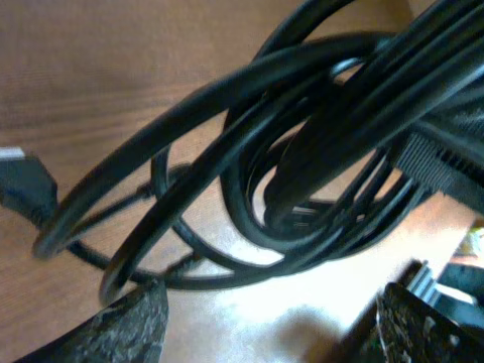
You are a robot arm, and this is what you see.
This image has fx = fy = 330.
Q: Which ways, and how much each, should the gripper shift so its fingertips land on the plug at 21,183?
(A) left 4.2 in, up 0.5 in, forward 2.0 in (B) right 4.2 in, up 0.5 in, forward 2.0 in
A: A
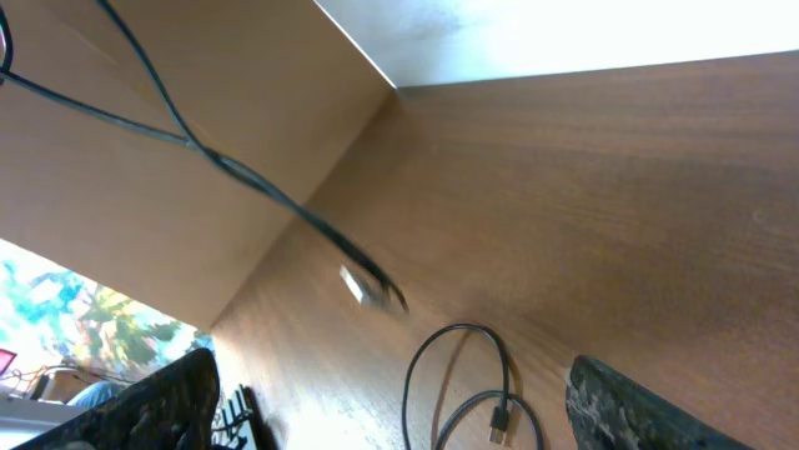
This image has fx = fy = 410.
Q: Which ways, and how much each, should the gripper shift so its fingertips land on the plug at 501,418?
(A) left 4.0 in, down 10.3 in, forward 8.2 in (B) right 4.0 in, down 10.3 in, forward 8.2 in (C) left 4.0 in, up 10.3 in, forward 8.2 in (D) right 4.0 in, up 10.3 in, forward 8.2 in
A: B
